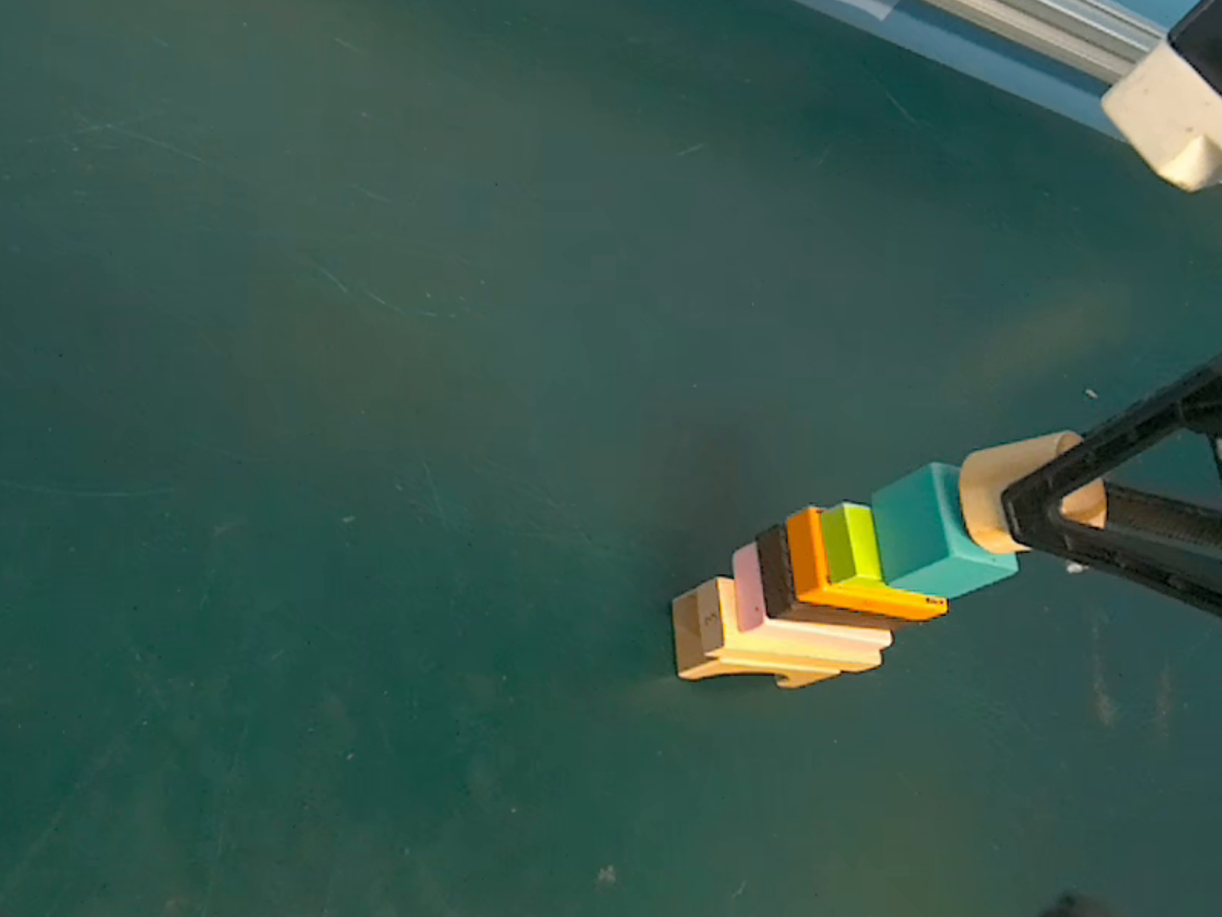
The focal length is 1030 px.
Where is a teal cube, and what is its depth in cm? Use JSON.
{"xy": [935, 558], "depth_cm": 32.0}
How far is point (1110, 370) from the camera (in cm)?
63.2
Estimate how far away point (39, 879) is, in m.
0.287
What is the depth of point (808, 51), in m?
0.615
